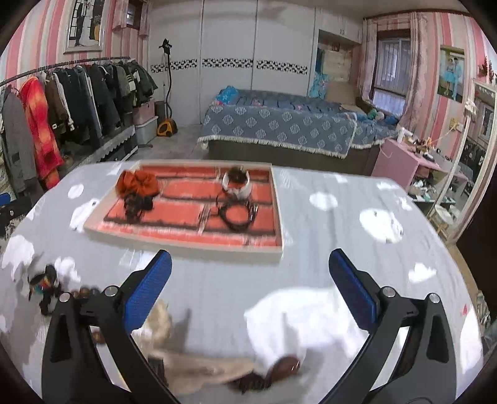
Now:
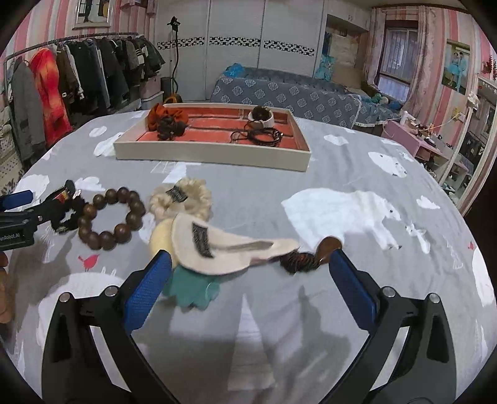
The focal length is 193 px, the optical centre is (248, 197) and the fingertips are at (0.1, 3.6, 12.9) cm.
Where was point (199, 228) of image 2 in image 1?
[155, 362]
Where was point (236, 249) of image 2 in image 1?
[190, 374]
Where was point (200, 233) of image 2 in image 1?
[156, 367]
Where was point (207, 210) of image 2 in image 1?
[166, 331]
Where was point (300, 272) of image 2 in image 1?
[251, 390]
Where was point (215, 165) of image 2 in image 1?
[180, 261]
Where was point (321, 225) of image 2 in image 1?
[283, 340]
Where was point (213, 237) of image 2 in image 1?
[170, 362]
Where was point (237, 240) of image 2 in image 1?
[192, 364]
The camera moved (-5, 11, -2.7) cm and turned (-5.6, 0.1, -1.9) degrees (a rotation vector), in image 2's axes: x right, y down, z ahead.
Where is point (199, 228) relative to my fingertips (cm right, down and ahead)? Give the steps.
Same point in image 1: (155, 362)
Lens distortion: too large to triangulate
Estimated depth ~ 15.1 cm
Right of the camera = (x - centre x) * depth / focal length = (199 - 248) * 15.1 / 193 = -3.8 cm
Down from the camera = (y - centre y) * depth / focal length = (228 - 197) * 15.1 / 193 = 2.4 cm
Offset = (right, down, depth) - fingertips = (-3.8, 2.4, 15.1) - (0.1, 3.6, 12.9) = (-3.9, -1.2, 2.2) cm
Between the fingers? no
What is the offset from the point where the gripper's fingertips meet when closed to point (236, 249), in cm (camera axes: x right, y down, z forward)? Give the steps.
Same point in image 1: (190, 374)
Lens distortion: too large to triangulate
Estimated depth ~ 16.1 cm
Right of the camera = (x - centre x) * depth / focal length = (236 - 248) * 16.1 / 193 = -1.0 cm
Down from the camera = (y - centre y) * depth / focal length = (249 - 197) * 16.1 / 193 = 4.3 cm
Offset = (right, down, depth) - fingertips = (-1.0, 4.3, 16.1) - (0.1, 3.6, 12.9) = (-1.1, 0.7, 3.2) cm
Between the fingers? no
